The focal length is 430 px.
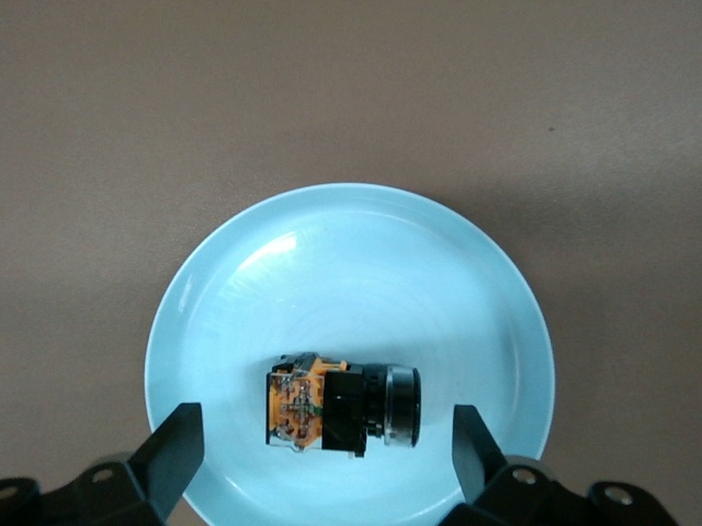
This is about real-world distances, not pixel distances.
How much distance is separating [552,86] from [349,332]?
151 millimetres

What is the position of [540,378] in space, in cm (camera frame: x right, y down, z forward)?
(8.4, 5.0, 19.2)

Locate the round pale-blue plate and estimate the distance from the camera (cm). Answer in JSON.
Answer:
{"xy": [329, 253], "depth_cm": 19.9}

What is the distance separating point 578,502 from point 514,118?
16.2 cm

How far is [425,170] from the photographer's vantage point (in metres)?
0.203

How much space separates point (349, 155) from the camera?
203mm

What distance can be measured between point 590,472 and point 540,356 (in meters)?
0.079

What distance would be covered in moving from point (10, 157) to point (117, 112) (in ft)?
0.190

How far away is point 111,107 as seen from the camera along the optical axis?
20.3cm

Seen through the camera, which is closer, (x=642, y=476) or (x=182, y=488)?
(x=182, y=488)

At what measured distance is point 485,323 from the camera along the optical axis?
19.9 cm

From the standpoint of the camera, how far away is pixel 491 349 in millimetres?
201

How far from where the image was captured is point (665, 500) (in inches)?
8.51

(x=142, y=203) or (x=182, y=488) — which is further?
(x=142, y=203)

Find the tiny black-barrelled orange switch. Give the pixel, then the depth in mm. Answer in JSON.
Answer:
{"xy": [341, 403], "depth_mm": 181}

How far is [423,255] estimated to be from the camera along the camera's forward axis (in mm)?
197

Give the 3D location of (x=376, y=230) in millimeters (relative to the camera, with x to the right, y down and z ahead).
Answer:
(10, -17, 195)

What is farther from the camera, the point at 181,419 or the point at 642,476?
the point at 642,476

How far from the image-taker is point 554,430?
8.43 inches
